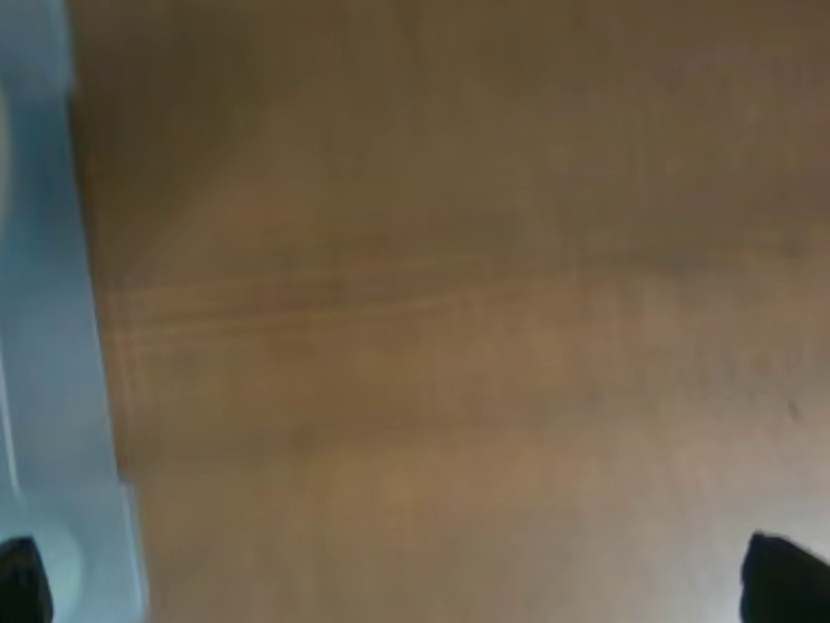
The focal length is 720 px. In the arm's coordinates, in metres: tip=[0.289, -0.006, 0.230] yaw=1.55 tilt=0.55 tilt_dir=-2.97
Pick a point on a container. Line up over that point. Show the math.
Container: pixel (36, 282)
Where the gripper would land: (442, 447)
Gap right in the image ≈ -0.204 m
Gap up in the image ≈ 0.080 m
Image right, in the arm's axes = (cos(yaw), sin(yaw)) = (cos(1.55), sin(1.55)) = (0.021, 1.000)
Image up, in the arm's axes = (-sin(yaw), cos(yaw)) = (-1.000, 0.021)
Move = gap right · image right + gap up · image up = -0.204 · (0.021, 1.000) + 0.080 · (-1.000, 0.021) = (-0.084, -0.202) m
Goal = tip + move = (0.289, -0.006) + (-0.084, -0.202) = (0.205, -0.208) m
Length of the move = √((-0.084)² + (-0.202)²) = 0.219 m
Lined up before the move (within 0.02 m)? 0.219 ≥ 0.02, so no
